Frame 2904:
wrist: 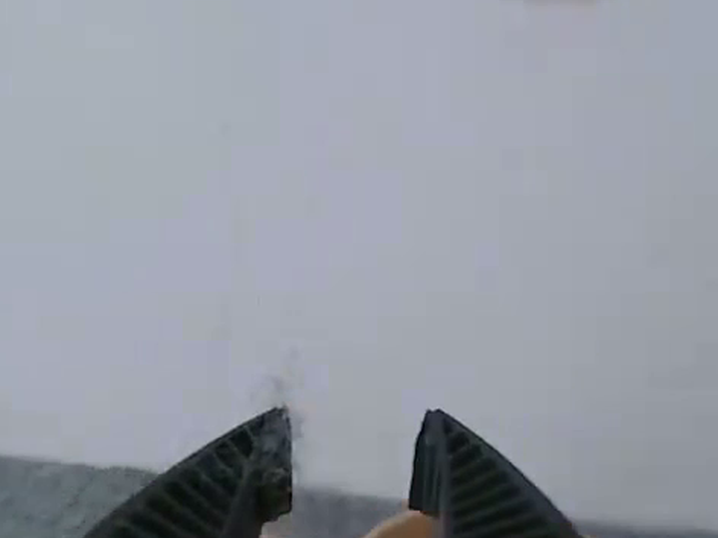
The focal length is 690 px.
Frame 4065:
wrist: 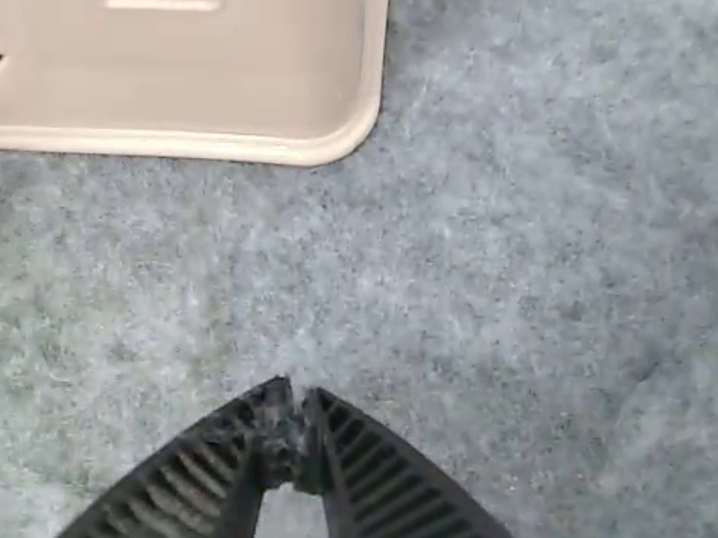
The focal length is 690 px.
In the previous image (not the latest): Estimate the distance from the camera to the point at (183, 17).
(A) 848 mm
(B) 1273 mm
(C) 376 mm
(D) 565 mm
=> (C) 376 mm
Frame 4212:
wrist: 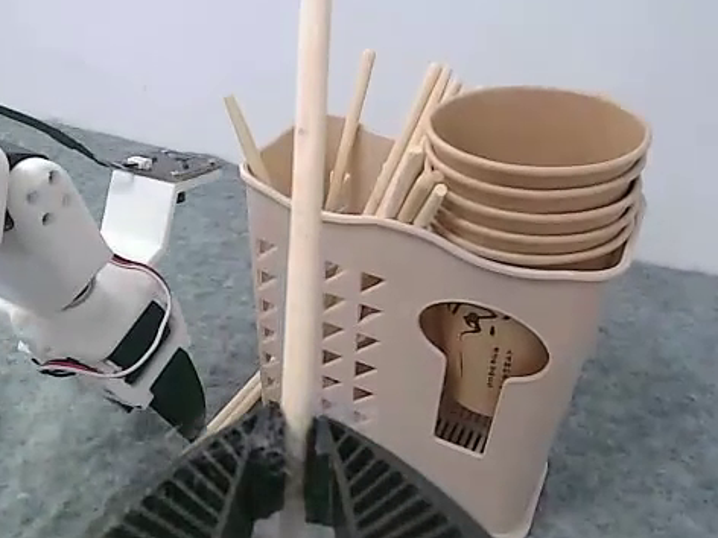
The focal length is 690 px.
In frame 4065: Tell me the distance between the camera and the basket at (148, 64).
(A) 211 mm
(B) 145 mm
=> (B) 145 mm
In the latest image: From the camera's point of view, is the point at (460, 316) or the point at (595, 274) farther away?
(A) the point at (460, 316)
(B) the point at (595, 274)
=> (A) the point at (460, 316)
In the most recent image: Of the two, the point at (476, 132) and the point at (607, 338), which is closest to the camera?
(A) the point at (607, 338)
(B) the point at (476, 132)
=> (B) the point at (476, 132)
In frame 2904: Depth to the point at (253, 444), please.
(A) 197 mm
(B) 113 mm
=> (B) 113 mm
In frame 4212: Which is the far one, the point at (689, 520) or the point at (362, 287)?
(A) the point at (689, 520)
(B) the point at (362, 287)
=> (A) the point at (689, 520)
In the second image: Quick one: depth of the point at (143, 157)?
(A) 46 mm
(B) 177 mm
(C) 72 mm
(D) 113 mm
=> (B) 177 mm
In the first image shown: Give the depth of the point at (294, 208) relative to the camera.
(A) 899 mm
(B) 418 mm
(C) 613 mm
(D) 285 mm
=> (B) 418 mm
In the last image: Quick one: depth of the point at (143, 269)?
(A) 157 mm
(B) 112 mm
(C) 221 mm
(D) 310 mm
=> (D) 310 mm
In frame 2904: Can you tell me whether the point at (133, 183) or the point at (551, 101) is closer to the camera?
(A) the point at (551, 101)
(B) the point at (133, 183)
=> (A) the point at (551, 101)
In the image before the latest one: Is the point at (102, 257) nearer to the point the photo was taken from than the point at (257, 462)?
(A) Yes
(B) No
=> (B) No
